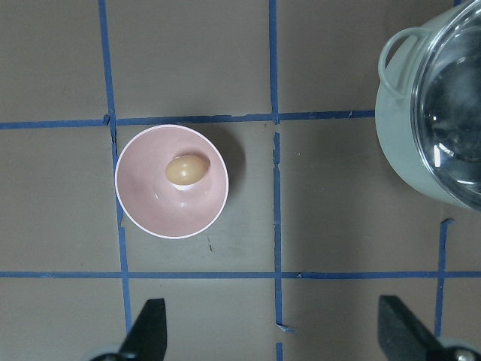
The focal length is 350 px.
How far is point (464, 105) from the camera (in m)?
0.436
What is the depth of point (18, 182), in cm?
53.6
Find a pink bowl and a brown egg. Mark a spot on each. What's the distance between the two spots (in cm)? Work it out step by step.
Pink bowl: pixel (167, 212), depth ≈ 50.1 cm
Brown egg: pixel (186, 169), depth ≈ 47.6 cm
Difference in the image plane ≈ 6.8 cm
Depth difference = 50.1 - 47.6 = 2.5 cm
Straight-line distance = √(difference in the image plane² + depth difference²) = √(6.8² + 2.5²) = 7.2 cm
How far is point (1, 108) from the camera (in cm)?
52.0
